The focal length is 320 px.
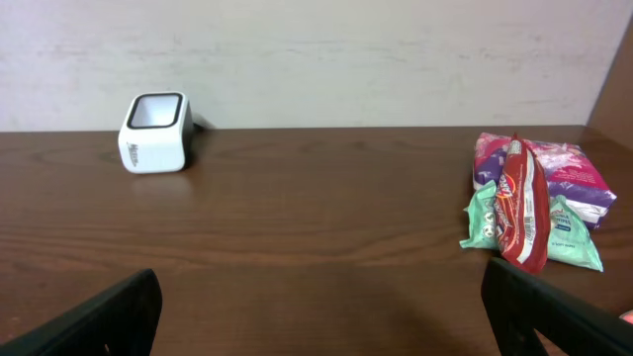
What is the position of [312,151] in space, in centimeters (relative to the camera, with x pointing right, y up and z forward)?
(-0.3, 4.1, 52.8)

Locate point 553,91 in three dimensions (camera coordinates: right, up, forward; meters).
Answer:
(0.425, 0.151, 0.563)

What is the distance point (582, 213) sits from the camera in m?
0.349

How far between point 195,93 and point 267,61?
0.142m

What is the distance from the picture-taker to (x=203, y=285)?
0.298m

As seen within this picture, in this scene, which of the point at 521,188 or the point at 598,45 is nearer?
the point at 521,188

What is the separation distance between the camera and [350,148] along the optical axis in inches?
21.17

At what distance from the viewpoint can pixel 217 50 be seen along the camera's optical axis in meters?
0.527

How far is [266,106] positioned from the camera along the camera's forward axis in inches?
22.75

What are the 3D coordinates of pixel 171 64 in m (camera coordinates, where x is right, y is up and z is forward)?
(-0.239, 0.189, 0.538)

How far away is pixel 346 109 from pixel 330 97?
37 mm

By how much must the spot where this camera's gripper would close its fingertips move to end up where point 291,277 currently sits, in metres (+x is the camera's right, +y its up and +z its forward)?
(-0.021, -0.062, 0.212)

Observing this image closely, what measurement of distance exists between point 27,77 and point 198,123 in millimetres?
293

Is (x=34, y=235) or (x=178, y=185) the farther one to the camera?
(x=178, y=185)

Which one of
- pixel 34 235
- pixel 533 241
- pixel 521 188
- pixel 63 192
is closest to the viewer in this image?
pixel 533 241

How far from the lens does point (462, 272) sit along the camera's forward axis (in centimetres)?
31.2

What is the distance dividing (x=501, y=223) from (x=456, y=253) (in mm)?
54

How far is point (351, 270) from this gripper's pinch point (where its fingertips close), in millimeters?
230

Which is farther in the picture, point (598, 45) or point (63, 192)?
point (598, 45)

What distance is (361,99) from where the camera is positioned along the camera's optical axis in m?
0.572

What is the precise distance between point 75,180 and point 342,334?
0.429m

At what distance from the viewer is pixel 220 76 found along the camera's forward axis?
0.549m

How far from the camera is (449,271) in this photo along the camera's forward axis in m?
0.313

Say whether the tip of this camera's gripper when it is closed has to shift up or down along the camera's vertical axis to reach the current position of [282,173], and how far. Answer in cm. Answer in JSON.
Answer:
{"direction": "up", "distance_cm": 3.9}

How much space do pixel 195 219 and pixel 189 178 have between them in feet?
0.325

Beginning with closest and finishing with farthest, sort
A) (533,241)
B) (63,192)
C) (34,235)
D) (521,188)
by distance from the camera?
1. (533,241)
2. (521,188)
3. (34,235)
4. (63,192)

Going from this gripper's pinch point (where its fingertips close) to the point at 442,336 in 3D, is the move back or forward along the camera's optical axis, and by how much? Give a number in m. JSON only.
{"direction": "forward", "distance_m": 0.160}
